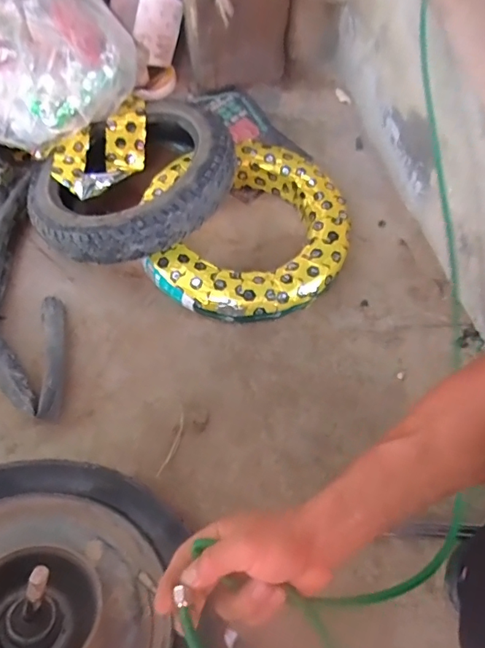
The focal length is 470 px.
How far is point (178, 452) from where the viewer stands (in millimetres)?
675

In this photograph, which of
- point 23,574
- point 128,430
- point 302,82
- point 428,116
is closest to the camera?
point 23,574

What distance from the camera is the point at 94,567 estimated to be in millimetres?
501

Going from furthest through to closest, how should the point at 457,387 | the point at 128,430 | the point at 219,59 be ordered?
1. the point at 219,59
2. the point at 128,430
3. the point at 457,387

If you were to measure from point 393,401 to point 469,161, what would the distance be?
394mm

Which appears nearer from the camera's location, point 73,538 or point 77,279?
point 73,538

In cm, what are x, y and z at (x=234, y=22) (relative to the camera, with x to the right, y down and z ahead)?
(-1.6, -62.3, 97.3)

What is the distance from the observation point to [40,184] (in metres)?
0.835

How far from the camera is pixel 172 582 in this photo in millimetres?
379

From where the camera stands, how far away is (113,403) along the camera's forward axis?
0.705 metres

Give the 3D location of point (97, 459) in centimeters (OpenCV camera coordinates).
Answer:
(-20.3, 18.9, 65.7)

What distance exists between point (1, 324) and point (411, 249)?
2.428 feet

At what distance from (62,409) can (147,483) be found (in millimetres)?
173

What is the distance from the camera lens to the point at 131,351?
74.9cm

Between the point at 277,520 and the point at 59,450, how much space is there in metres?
0.397

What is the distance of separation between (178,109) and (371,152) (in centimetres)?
43.4

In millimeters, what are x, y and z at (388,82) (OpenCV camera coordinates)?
(308, -508, 990)

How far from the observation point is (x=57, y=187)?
2.778ft

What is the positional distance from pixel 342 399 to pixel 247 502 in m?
0.212

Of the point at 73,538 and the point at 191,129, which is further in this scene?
the point at 191,129

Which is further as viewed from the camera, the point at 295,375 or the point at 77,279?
the point at 77,279

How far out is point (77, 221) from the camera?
75.1 centimetres

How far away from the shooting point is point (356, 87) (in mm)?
1067
